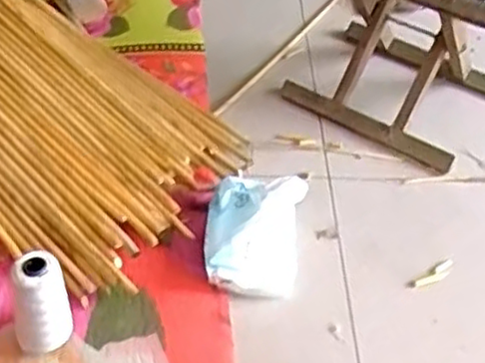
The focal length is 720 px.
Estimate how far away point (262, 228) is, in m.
0.815
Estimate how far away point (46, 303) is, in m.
0.701
